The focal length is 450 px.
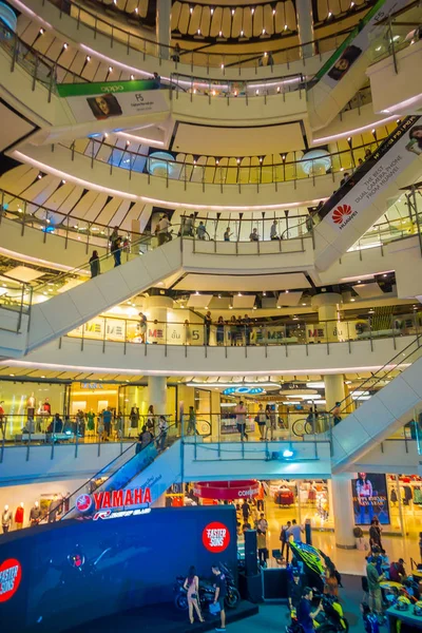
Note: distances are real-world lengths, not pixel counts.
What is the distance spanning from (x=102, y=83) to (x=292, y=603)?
18.3 meters

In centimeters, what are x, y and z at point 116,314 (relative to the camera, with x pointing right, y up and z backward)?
(-471, 8, -2250)

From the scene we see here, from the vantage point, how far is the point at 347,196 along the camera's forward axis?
1717cm

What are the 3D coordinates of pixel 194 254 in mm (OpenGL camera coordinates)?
(-686, 2591, -18938)

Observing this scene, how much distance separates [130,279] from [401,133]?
1081 cm

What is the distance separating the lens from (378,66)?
9430 millimetres

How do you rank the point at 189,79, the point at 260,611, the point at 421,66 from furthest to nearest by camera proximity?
1. the point at 189,79
2. the point at 260,611
3. the point at 421,66

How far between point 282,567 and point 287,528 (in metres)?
2.09

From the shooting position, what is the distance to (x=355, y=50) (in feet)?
67.8

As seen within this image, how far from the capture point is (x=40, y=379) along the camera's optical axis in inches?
809

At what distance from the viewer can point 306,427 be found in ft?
52.1

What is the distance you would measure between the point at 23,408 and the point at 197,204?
12.6 m

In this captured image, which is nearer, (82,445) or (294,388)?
(82,445)

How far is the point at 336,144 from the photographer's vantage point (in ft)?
83.8

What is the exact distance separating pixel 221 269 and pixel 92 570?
40.5ft

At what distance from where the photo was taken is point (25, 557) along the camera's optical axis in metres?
9.10

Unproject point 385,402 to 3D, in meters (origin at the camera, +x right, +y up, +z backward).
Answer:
(5.39, -2.65, -13.92)

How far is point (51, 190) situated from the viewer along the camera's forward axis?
867 inches

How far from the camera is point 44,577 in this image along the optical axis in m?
9.55

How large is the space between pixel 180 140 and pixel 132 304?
347 inches

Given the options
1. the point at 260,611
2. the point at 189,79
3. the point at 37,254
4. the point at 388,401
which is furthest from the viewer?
the point at 189,79

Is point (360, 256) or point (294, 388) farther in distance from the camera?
point (294, 388)

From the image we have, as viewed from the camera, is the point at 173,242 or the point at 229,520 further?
the point at 173,242
